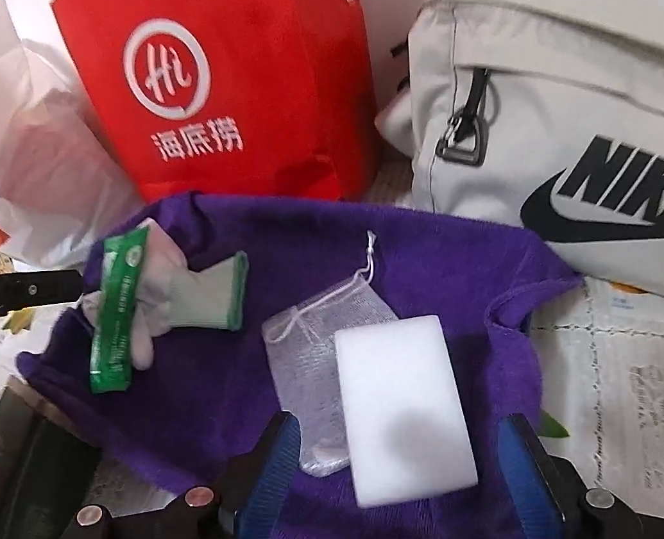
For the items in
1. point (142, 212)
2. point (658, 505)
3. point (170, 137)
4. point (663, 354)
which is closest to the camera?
point (658, 505)

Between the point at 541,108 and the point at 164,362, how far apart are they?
29.1 cm

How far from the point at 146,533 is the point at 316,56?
26.1 centimetres

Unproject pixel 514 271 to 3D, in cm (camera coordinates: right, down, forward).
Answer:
(10.6, -0.1, 21.4)

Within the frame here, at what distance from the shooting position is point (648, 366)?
17.3 centimetres

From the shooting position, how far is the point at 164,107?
0.917 feet

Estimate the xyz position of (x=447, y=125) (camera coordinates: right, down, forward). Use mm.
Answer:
(71, -95, 236)

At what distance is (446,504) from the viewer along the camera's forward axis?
142mm

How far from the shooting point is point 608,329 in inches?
7.79

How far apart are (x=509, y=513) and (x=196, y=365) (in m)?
0.207

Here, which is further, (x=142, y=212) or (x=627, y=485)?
(x=142, y=212)

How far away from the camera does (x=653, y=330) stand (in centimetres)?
18.9

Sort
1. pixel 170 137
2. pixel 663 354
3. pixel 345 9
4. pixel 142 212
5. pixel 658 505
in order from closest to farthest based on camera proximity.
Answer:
pixel 658 505 < pixel 663 354 < pixel 345 9 < pixel 170 137 < pixel 142 212

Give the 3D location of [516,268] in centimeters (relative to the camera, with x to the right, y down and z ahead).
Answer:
(10.7, -0.2, 21.3)

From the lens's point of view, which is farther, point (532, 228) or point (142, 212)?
point (142, 212)

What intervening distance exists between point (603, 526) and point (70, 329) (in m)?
0.351

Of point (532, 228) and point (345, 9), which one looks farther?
point (345, 9)

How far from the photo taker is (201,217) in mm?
335

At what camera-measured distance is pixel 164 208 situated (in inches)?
13.57

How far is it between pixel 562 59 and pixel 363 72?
0.552 feet

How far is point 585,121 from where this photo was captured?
177 millimetres

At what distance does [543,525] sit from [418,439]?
0.275 feet

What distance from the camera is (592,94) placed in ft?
0.563
